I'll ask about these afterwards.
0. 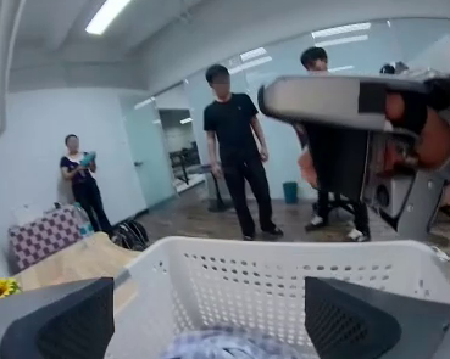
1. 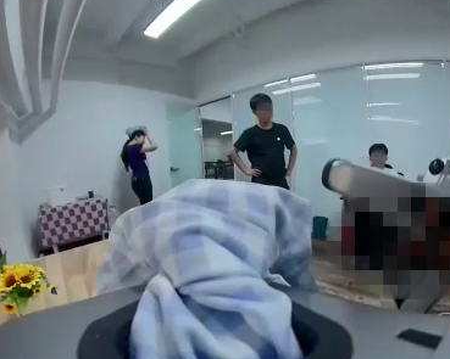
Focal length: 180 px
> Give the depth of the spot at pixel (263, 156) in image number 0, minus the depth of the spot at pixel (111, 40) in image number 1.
-0.55 metres
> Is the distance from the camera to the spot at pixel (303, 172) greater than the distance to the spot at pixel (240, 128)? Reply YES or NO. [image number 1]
NO
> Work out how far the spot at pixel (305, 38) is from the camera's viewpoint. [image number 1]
2.24 metres
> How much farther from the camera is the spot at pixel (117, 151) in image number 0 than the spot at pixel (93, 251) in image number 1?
2.08 metres
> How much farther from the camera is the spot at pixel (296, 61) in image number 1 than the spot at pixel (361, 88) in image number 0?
2.32 metres
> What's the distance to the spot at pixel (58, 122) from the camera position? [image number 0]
2.07 metres
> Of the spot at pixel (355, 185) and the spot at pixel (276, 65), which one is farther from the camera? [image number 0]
the spot at pixel (276, 65)
